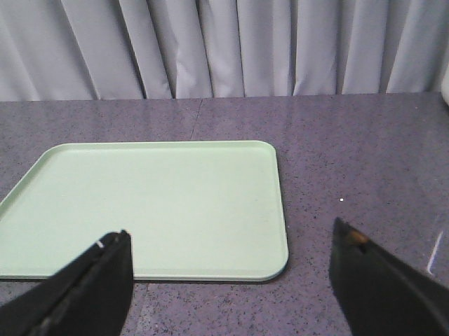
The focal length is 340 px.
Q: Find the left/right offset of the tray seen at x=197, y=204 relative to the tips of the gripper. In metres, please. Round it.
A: 0.04 metres to the left, more or less.
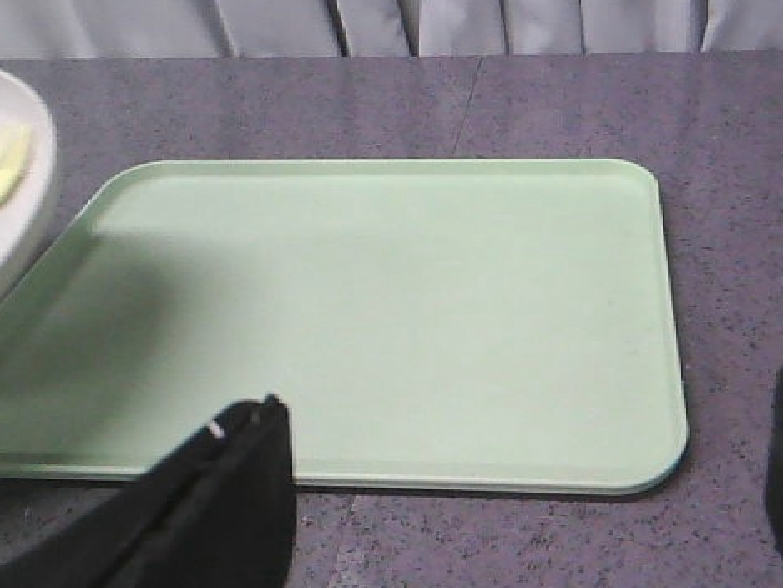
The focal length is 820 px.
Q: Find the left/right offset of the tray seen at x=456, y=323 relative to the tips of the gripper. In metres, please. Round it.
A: 0.03 metres to the left, more or less.
